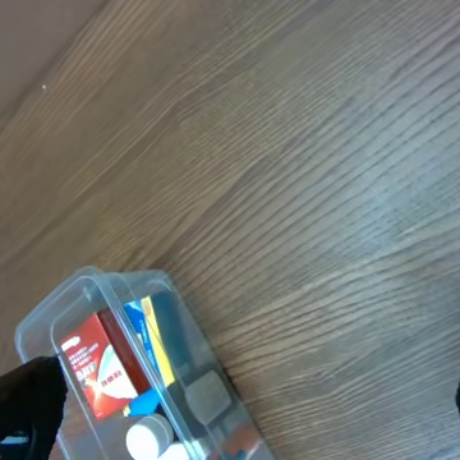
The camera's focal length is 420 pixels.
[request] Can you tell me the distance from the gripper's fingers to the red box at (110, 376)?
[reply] 334 mm.
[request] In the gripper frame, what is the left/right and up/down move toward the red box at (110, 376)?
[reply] 136 mm to the left; 212 mm down.
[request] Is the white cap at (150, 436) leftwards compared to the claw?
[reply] Yes.
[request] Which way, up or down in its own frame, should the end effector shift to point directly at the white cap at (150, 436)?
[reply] Down.
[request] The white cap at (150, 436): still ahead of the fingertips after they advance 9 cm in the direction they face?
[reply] Yes.
